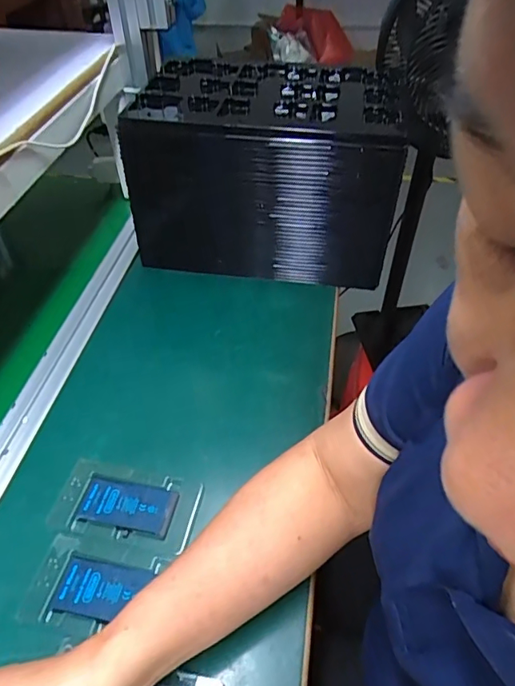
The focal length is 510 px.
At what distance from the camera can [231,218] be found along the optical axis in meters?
0.674

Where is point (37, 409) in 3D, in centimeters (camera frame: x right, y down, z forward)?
(-23.6, 7.2, 55.0)

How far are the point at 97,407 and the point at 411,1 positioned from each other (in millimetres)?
678

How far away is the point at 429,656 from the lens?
10.41 inches

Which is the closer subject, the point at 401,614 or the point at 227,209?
the point at 401,614

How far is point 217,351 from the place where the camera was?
62.5 centimetres

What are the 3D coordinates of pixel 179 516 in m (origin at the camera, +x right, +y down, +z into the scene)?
(-0.071, 0.158, 0.465)

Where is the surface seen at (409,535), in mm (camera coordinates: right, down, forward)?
(89, 112, 297)

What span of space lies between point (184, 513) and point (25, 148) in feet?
1.310

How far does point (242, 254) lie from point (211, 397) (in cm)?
23.2

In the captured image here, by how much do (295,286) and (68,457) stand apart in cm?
36.3

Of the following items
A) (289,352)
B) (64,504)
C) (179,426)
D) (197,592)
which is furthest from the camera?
(289,352)

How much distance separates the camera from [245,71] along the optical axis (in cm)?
69.1

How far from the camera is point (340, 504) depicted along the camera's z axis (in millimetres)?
399

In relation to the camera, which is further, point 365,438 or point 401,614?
point 365,438

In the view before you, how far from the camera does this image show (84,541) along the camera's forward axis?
17.65 inches

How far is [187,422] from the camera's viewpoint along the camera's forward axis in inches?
21.77

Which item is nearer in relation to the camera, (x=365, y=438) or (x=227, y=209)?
(x=365, y=438)

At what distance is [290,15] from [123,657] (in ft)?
9.352

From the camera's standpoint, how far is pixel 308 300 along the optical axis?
2.226 ft

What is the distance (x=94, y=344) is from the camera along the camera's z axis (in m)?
0.613

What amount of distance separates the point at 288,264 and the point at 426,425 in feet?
1.359

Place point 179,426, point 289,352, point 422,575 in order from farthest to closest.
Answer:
point 289,352, point 179,426, point 422,575
